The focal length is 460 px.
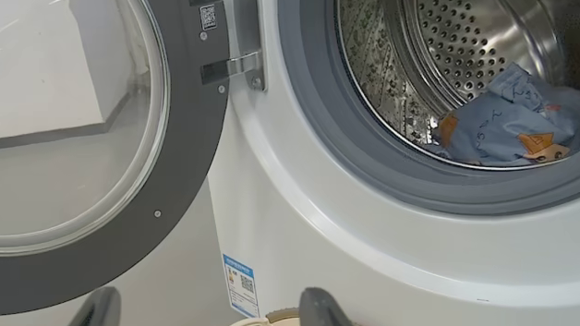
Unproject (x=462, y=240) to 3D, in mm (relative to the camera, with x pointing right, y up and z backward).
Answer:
(146, -69, -424)

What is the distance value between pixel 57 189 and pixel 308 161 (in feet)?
0.844

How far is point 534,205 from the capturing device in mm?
376

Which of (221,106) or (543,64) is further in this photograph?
(543,64)

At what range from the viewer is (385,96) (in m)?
0.643

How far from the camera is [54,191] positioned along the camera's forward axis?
1.264 ft

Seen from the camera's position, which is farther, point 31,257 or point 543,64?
point 543,64

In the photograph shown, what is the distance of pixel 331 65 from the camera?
19.41 inches

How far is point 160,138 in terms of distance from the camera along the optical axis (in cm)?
43.3

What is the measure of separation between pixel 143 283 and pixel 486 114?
1.967 feet

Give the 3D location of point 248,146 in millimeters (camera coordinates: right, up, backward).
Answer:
(-47, 18, -524)

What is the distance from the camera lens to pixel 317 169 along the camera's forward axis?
1.630 ft

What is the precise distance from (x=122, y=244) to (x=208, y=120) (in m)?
0.156

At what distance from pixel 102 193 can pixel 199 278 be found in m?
0.430

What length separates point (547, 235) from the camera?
0.379 metres

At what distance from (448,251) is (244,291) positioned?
1.048 ft

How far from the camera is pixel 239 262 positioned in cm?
63.0

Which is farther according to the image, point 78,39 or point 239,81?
point 239,81

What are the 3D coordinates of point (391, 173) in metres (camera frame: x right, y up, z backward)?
(0.090, -0.011, -0.445)

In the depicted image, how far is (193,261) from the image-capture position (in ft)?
2.773

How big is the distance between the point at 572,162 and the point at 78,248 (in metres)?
0.407
